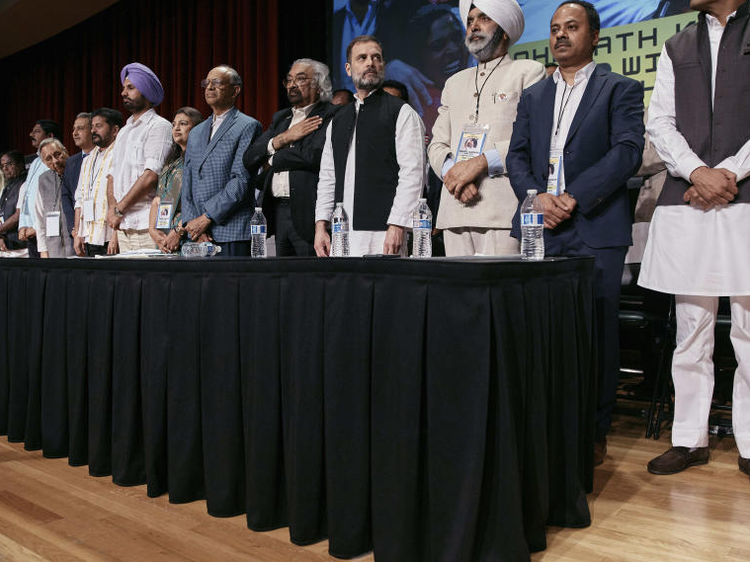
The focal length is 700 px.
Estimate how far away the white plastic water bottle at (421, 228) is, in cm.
224.6
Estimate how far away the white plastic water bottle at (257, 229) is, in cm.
292.8
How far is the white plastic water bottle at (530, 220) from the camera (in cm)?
188.1
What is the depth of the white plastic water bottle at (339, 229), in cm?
261.0
